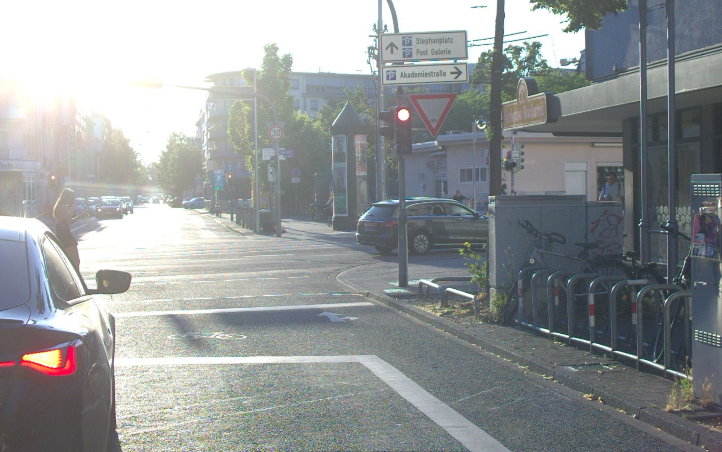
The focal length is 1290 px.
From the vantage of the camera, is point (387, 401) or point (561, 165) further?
point (561, 165)

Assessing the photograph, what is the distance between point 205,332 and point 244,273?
11786 millimetres

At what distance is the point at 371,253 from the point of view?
111 feet

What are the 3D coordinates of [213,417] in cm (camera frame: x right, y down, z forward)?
(-104, 139, 924)

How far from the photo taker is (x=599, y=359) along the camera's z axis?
11.9m

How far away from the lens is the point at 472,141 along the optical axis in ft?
189

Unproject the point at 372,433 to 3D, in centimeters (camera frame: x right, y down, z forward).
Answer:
(9, 140, 861)

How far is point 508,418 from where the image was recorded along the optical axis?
924cm

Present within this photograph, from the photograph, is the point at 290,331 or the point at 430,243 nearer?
the point at 290,331

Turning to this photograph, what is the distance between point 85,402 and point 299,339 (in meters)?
9.39

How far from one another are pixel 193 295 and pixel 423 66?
18.1ft

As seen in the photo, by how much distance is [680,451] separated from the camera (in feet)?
26.6

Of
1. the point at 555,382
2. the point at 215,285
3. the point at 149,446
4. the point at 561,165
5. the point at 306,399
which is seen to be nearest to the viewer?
the point at 149,446

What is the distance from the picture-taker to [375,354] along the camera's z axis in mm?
13090

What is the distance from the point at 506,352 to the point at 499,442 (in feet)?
15.6

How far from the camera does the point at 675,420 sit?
29.0 feet

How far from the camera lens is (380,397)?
33.4 feet

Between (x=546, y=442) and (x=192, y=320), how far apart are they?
8.83 metres

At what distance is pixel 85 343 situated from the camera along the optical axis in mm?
5057

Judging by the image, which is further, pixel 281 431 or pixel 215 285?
pixel 215 285

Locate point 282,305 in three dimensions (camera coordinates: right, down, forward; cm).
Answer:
(-112, 123, 1912)

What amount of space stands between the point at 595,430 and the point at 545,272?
609 centimetres

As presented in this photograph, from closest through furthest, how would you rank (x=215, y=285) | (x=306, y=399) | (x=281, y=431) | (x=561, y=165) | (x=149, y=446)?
(x=149, y=446)
(x=281, y=431)
(x=306, y=399)
(x=215, y=285)
(x=561, y=165)
